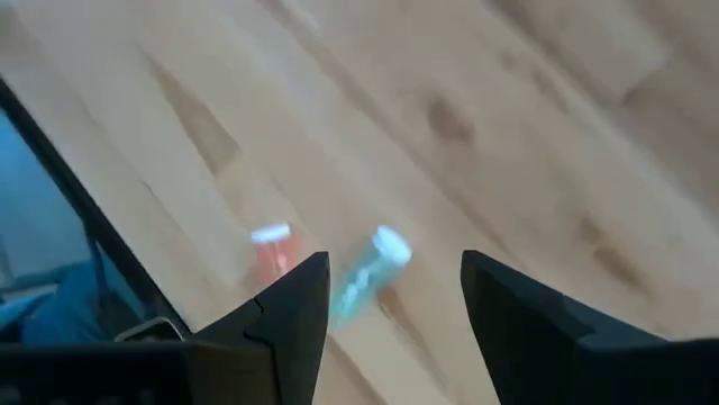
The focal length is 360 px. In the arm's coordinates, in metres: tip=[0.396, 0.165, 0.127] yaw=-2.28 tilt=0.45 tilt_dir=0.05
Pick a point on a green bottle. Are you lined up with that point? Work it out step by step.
Green bottle: at (365, 270)
Going straight down, the gripper lands at: (448, 225)
Error right in the image ≈ -0.054 m
Error up in the image ≈ -0.032 m
Image right, in the arm's axes = (cos(yaw), sin(yaw)) = (cos(-2.28), sin(-2.28)) = (-0.651, -0.759)
Image up, in the arm's axes = (-sin(yaw), cos(yaw)) = (0.759, -0.651)
Move = error right × image right + error up × image up = -0.054 × (-0.651, -0.759) + (-0.032) × (0.759, -0.651) = (0.011, 0.062) m
Goal = tip + move = (0.396, 0.165) + (0.011, 0.062) = (0.407, 0.227) m
Length of the move = √(0.011² + 0.062²) = 0.063 m
Lined up (within 0.02 m)? 0.063 ≥ 0.02, so no
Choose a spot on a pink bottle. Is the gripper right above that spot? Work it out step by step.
Pink bottle: at (270, 250)
Going straight down, the gripper lands at: (448, 225)
Error right in the image ≈ -0.126 m
Error up in the image ≈ -0.022 m
Image right, in the arm's axes = (cos(yaw), sin(yaw)) = (cos(-2.28), sin(-2.28)) = (-0.651, -0.759)
Image up, in the arm's axes = (-sin(yaw), cos(yaw)) = (0.759, -0.651)
Move = error right × image right + error up × image up = -0.126 × (-0.651, -0.759) + (-0.022) × (0.759, -0.651) = (0.065, 0.110) m
Goal = tip + move = (0.396, 0.165) + (0.065, 0.110) = (0.461, 0.275) m
Length of the move = √(0.065² + 0.110²) = 0.128 m
Lined up (within 0.02 m)? 0.128 ≥ 0.02, so no
